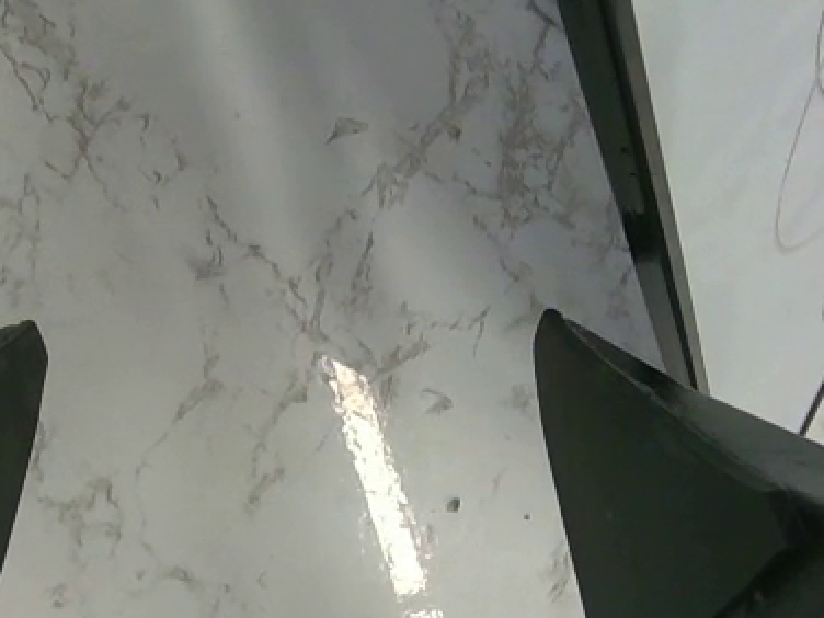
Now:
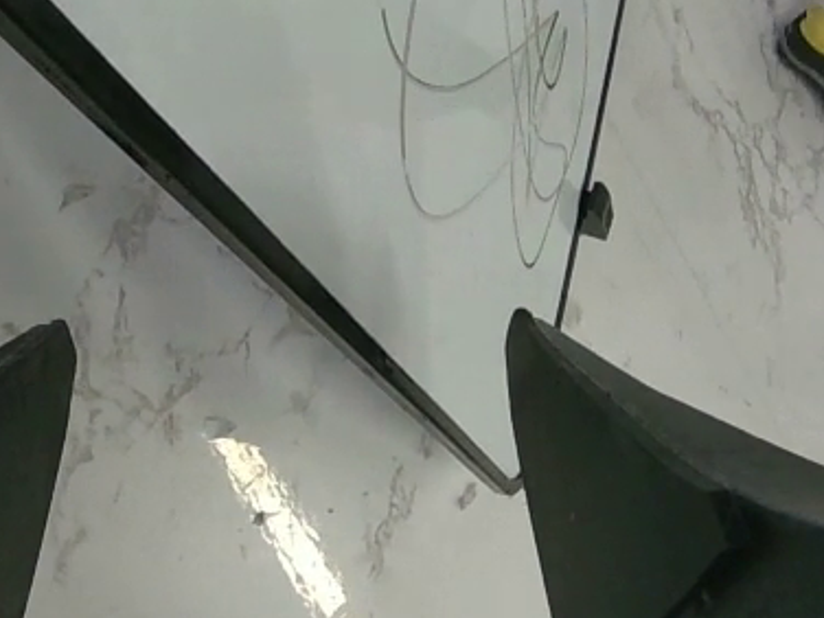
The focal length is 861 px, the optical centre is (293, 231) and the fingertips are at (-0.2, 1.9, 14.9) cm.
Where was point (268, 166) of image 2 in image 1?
[691, 156]
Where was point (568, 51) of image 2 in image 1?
out of view
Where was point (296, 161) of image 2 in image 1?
[712, 159]
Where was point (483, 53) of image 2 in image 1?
out of view
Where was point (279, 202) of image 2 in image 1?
[685, 198]
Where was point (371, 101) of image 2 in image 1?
[783, 109]
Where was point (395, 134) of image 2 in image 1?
[787, 150]
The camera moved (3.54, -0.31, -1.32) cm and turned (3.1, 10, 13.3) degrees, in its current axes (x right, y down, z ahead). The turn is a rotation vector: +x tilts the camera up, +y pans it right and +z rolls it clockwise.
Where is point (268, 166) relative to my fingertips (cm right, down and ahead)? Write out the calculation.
In image 1: (691, 156)
Lens distortion: small
With the camera's turn undone = (691, 156) rotated by (-3.1, -10, -13.3) degrees = (500, 139)
Parallax in x = 500 - 268 = 232 px
Pixels from centre = 500 - 293 = 207 px
Depth = (focal length * move right - pixels from centre * move ahead) / parallax = (861 * 3.54 - 207 * (-1.32)) / 232 = (3047.94 - (-273.24)) / 232 = 3321.18 / 232 = 14.3 cm
Right of the camera = (x - centre x) * depth / focal length = (268 - 293) * 14.3 / 861 = -0.4 cm
Down from the camera = (y - centre y) * depth / focal length = (166 - 231) * 14.3 / 861 = -1.1 cm
From the fingertips = (right, down, depth) - fingertips = (-0.4, -1.1, 14.3) - (-0.2, 1.9, 14.9) = (-0.2, -3.0, -0.6) cm
Between the fingers? no
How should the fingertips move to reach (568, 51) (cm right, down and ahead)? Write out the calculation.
In image 1: out of view, so can't triangulate
Depth by eye ≈ 30.6 cm
Right of the camera = (x - centre x) * depth / focal length = (568 - 293) * 30.6 / 861 = 9.8 cm
Down from the camera = (y - centre y) * depth / focal length = (51 - 231) * 30.6 / 861 = -6.4 cm
From the fingertips = (right, down, depth) - fingertips = (9.8, -6.4, 30.6) - (-0.2, 1.9, 14.9) = (10.0, -8.3, 15.7) cm
Between the fingers? no
